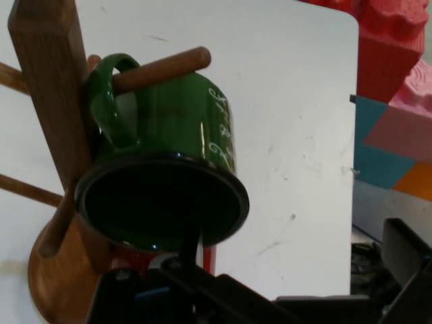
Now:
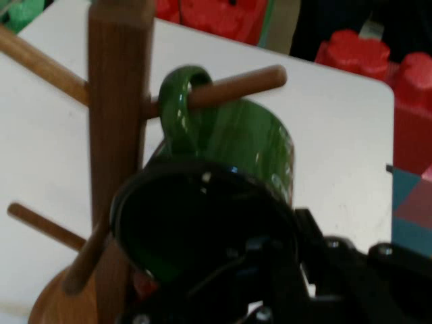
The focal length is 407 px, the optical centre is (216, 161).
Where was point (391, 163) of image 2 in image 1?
[354, 94]
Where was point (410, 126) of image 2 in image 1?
[377, 55]
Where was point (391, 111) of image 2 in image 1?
[356, 42]
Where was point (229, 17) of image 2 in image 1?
out of view
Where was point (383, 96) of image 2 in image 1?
[348, 27]
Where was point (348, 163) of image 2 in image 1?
[314, 97]
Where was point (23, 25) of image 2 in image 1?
out of view
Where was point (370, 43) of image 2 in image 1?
out of view
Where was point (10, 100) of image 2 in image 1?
out of view
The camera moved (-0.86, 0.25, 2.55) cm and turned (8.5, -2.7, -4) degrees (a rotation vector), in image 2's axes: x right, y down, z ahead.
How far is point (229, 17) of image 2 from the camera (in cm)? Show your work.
In image 1: out of view, so can't triangulate
Estimated depth: about 83.3 cm
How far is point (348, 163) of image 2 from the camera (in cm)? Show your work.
In image 1: (314, 97)
Lens distortion: small
Corrected for the turn = (314, 97) rotated by (-8.5, 2.7, 4) degrees = (336, 165)
Shift in x = 336 - 348 = -12 px
Pixels from centre = 336 - 216 = 120 px
Depth = (focal length * move right - pixels from centre * move ahead) / shift = (407 * (-0.86) - 120 * 2.55) / (-12) = (-350.02 - 306) / (-12) = -656.02 / (-12) = 54.7 cm
